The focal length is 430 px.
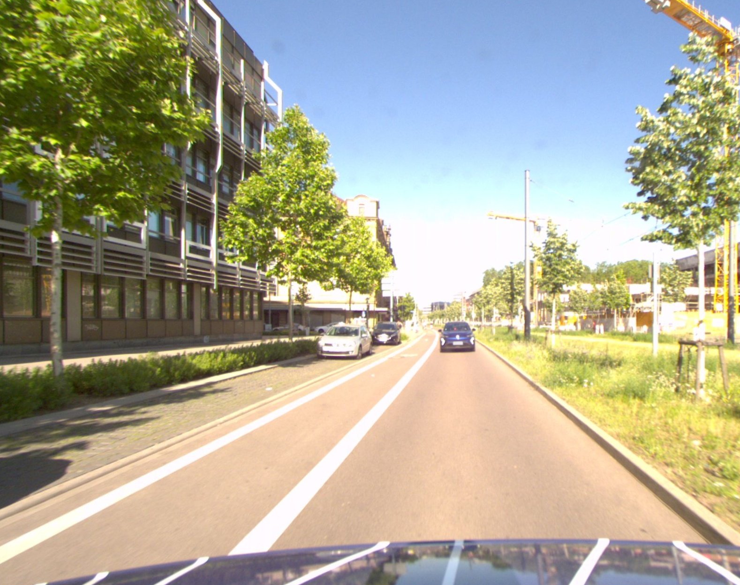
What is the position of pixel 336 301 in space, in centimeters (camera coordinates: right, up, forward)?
(-389, -142, 6253)

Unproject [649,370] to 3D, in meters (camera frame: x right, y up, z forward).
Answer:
(7.18, -1.96, 9.56)

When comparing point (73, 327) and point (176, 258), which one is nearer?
point (73, 327)

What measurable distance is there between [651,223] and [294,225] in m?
14.6

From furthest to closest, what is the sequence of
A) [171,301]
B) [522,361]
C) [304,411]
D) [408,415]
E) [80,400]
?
[171,301] > [522,361] > [80,400] > [304,411] > [408,415]

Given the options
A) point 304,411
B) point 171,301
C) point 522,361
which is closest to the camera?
point 304,411

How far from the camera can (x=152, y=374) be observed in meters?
10.5

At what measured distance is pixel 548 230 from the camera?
56.9 ft

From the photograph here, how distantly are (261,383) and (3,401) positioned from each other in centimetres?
541

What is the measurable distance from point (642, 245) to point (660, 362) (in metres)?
5.25

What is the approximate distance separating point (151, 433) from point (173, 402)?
2.62 m

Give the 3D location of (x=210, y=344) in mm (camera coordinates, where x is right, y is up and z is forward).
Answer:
(-8728, -3126, 27164)

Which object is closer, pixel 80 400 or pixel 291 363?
pixel 80 400

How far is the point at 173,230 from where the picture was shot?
27.9 metres

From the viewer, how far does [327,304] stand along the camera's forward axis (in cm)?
6262

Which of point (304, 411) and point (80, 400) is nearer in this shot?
point (304, 411)

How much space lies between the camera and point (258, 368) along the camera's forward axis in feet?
49.5

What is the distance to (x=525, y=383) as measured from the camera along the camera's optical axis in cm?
996

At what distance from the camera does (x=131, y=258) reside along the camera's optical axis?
880 inches

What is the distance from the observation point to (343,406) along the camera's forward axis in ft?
29.0

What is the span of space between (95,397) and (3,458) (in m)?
2.95

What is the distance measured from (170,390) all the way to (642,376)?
10795mm

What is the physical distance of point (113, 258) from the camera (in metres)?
22.1
